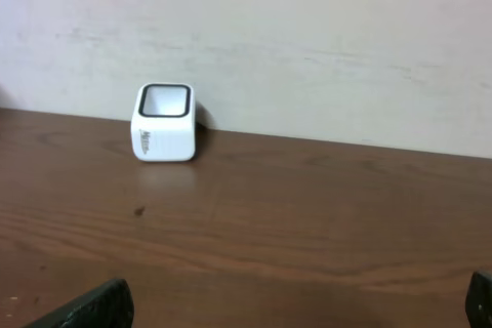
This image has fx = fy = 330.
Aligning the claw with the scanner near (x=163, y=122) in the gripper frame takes 7.2 inches left and 1.7 inches down.
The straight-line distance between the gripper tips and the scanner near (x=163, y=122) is 16.7 inches.
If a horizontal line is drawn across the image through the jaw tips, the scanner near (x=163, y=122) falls above it.
